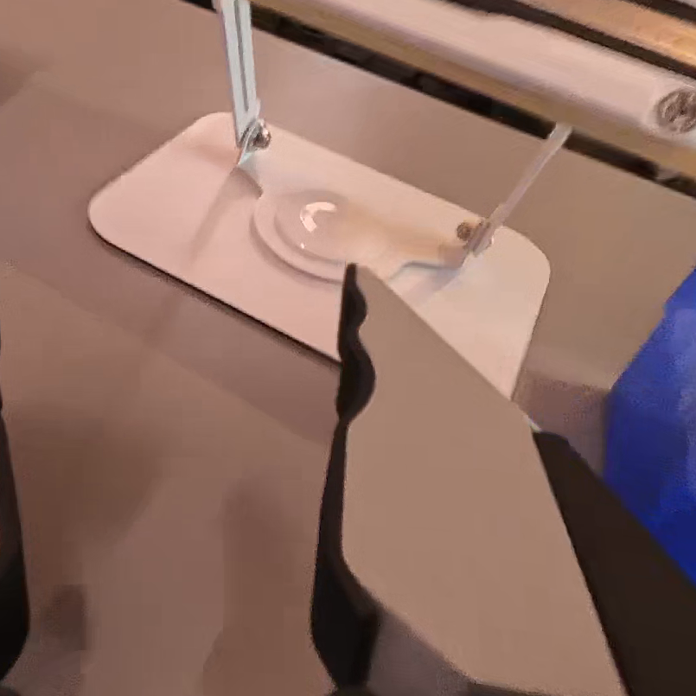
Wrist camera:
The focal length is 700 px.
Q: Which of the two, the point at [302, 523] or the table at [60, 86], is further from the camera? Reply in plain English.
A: I think the table at [60, 86].
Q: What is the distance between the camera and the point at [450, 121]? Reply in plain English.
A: Somewhere near 53.9 cm.
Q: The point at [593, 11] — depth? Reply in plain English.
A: I'd say 23.4 cm.
